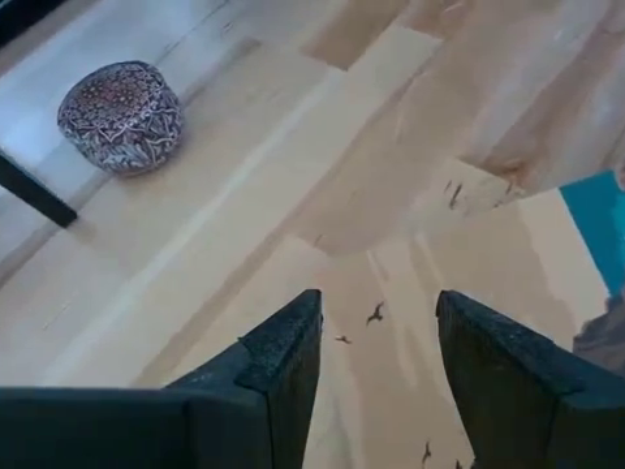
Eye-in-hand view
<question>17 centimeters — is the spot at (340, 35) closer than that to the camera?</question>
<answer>nope</answer>
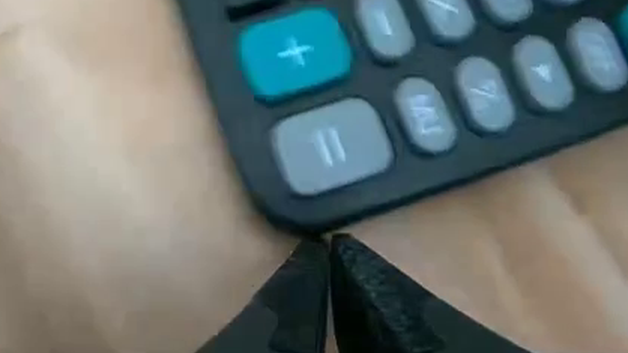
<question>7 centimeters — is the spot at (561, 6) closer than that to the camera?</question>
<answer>nope</answer>
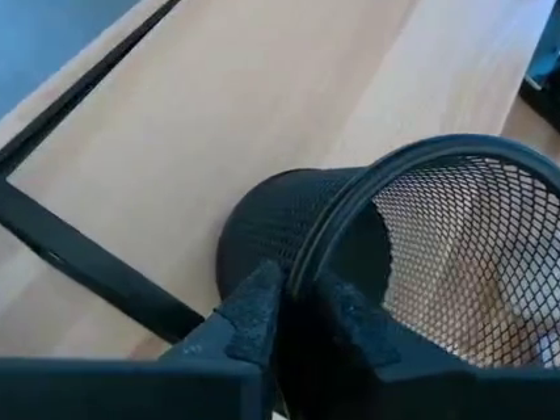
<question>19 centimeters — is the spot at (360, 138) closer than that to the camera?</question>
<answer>nope</answer>
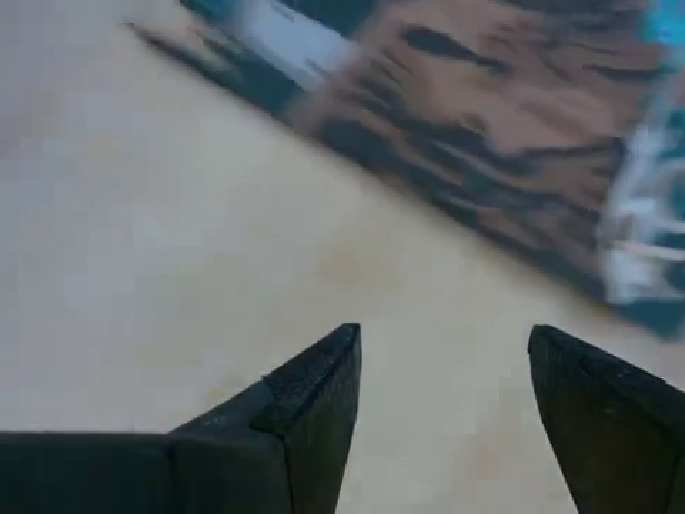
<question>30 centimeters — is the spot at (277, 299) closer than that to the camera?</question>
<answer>yep</answer>
